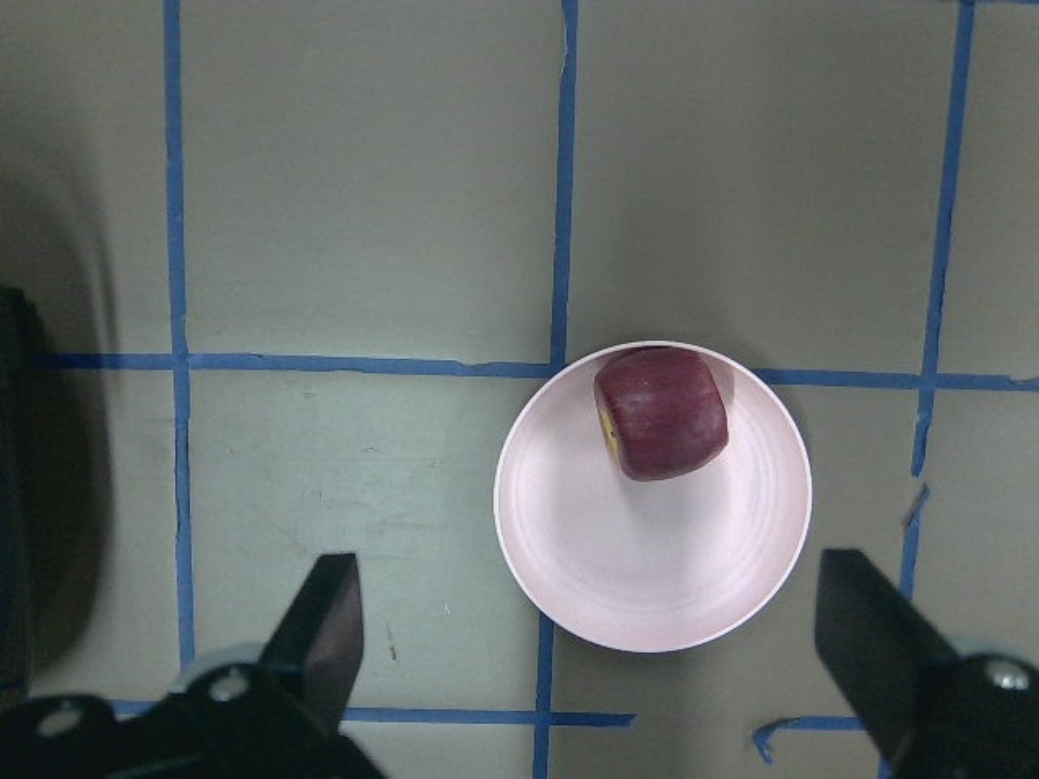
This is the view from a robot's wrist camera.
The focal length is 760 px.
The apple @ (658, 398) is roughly 7 cm across.
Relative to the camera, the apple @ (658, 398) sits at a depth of 42 cm.
